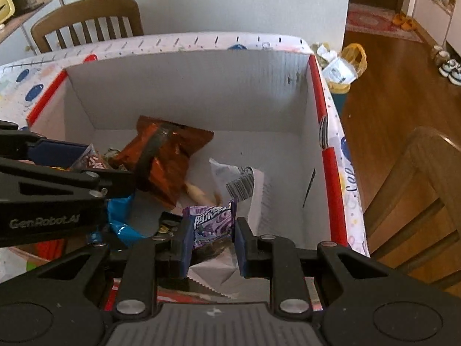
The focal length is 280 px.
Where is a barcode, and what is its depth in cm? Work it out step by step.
Position in the image: (239, 188)
Edges: (232, 197), (253, 175)
Size in pixels = √((253 - 232)² + (197 - 175)²) = 30 px
Actual size ≈ 2.6 cm
Distance = focal length · actual size / size in pixels = 280 · 2.6 / 30 = 24.3 cm
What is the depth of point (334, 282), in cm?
6.7
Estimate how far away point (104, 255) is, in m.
0.080
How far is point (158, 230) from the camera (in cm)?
22.6
